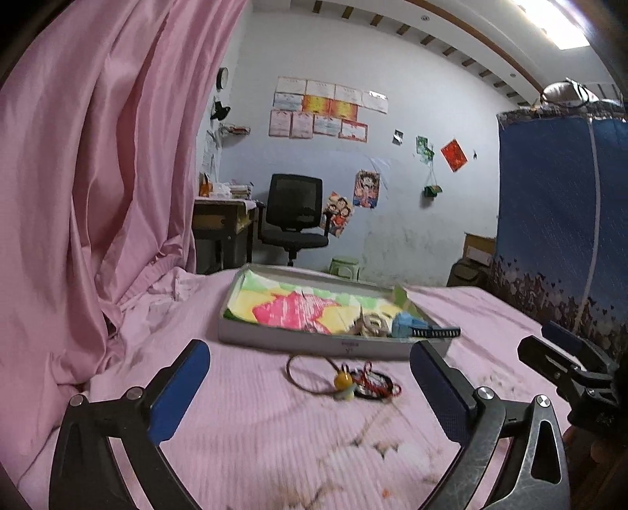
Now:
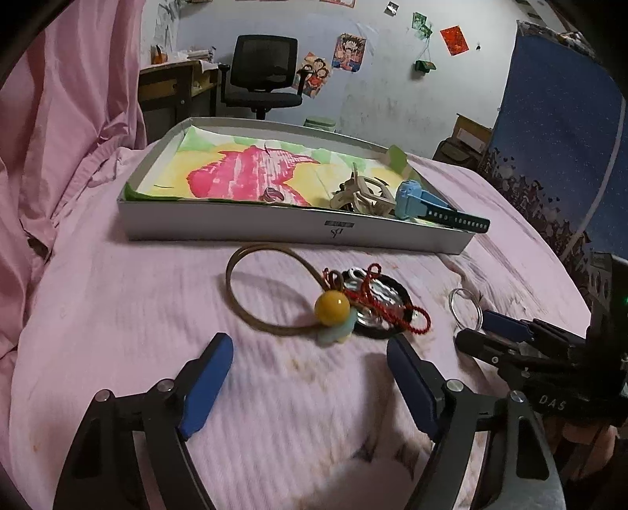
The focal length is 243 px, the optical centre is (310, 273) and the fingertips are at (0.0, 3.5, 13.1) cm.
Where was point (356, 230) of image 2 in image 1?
[360, 348]
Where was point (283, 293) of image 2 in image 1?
[316, 378]
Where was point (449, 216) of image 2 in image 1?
[427, 332]
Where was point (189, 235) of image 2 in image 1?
[261, 345]
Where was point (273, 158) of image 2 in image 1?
[309, 302]
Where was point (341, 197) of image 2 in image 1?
[354, 329]
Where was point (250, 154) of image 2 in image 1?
[292, 298]
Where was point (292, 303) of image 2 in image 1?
[321, 382]
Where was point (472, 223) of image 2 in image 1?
[447, 334]
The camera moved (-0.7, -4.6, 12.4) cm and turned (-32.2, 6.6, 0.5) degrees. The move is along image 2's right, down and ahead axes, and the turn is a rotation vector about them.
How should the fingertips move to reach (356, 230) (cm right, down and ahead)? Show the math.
In image 1: (360, 348)
Lens distortion: too large to triangulate
Depth ≈ 18.5 cm
Right of the camera ≈ 3.6 cm
Down from the camera ≈ -3.4 cm
From the fingertips = (right, down, depth) - fingertips = (3.6, -3.4, 18.5) - (0.0, 3.5, 13.1) = (3.6, -6.9, 5.4) cm
Would the fingertips close on that exact spot? no
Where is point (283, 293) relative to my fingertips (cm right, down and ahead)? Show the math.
In image 1: (316, 378)
Lens distortion: too large to triangulate
Depth ≈ 14.2 cm
Right of the camera = (x - centre x) * depth / focal length = (283 - 310) * 14.2 / 243 = -1.6 cm
Down from the camera = (y - centre y) * depth / focal length = (293 - 273) * 14.2 / 243 = 1.2 cm
From the fingertips = (right, down, depth) - fingertips = (-1.6, 1.2, 14.2) - (0.0, 3.5, 13.1) = (-1.6, -2.3, 1.1) cm
Would the fingertips close on that exact spot? no
